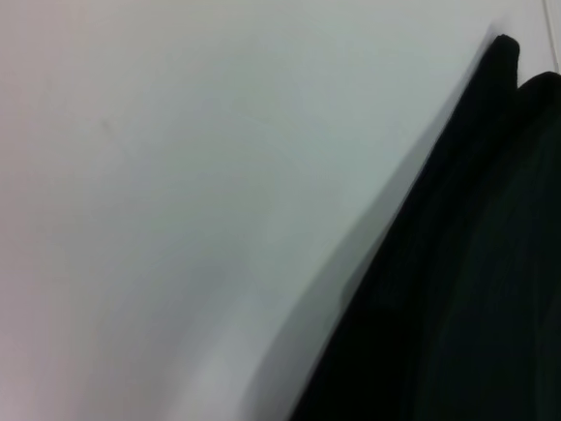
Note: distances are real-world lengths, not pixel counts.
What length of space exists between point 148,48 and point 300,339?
9.9cm

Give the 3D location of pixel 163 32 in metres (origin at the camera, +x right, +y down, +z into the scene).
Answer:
(-0.027, -0.041, 0.136)

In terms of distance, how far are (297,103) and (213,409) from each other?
0.295ft

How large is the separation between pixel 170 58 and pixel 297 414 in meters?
0.114

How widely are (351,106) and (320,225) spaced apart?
1.62 inches

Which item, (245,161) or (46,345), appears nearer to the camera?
(46,345)

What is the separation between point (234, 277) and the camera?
6.27 inches

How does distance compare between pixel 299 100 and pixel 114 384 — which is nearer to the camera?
pixel 114 384

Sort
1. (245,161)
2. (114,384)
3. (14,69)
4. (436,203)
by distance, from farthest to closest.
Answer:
1. (436,203)
2. (245,161)
3. (114,384)
4. (14,69)

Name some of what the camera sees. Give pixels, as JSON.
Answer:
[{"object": "black shirt", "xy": [488, 305]}]

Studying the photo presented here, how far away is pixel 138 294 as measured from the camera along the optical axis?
0.135 meters

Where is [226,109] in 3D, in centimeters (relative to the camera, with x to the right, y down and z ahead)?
(-1.4, -2.6, 15.3)

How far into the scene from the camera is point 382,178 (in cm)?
21.5

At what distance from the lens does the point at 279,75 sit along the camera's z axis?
0.167 m

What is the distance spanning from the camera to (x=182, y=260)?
0.474 feet

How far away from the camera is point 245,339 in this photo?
0.539 ft

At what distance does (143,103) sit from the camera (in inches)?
5.22

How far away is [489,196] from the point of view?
24.1cm
